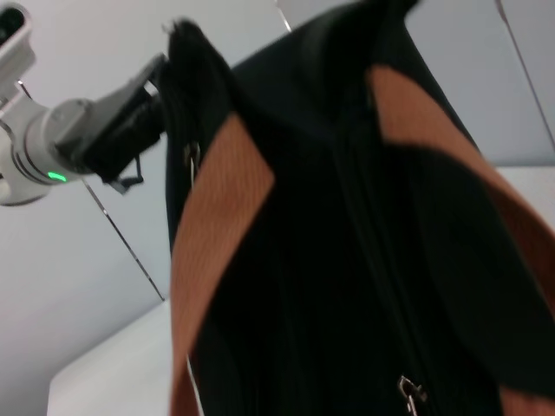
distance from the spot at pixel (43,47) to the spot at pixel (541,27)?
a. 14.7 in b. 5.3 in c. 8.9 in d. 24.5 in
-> d. 24.5 in
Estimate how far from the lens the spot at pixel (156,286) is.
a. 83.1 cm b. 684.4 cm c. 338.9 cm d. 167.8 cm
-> a. 83.1 cm
